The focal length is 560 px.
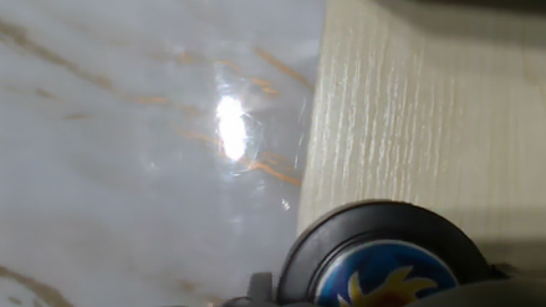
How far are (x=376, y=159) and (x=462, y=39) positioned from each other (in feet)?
0.188

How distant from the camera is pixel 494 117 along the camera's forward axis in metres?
0.214

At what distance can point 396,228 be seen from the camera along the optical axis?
182mm

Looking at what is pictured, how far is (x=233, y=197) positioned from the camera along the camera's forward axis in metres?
0.349

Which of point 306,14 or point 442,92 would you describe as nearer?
point 442,92

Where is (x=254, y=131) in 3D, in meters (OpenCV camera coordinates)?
(-0.012, -0.014, 0.351)

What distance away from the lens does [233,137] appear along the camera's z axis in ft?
1.151

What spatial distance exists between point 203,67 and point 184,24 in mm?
30

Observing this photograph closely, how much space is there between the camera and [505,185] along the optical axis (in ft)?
0.699

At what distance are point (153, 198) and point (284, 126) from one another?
93 mm

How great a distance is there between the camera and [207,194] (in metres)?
0.349

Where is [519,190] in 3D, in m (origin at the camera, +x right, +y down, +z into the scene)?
(0.093, 0.014, 0.213)

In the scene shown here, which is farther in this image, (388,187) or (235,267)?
(235,267)

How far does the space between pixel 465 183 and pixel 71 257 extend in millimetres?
245

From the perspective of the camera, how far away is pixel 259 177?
34.9 centimetres

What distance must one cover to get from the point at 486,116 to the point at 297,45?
163mm

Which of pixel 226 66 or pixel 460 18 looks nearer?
pixel 460 18

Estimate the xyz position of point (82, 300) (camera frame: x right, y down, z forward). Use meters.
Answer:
(-0.116, 0.089, 0.347)

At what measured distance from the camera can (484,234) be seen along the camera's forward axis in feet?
0.697

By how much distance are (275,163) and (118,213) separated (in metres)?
0.102

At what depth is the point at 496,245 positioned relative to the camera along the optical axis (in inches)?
8.36
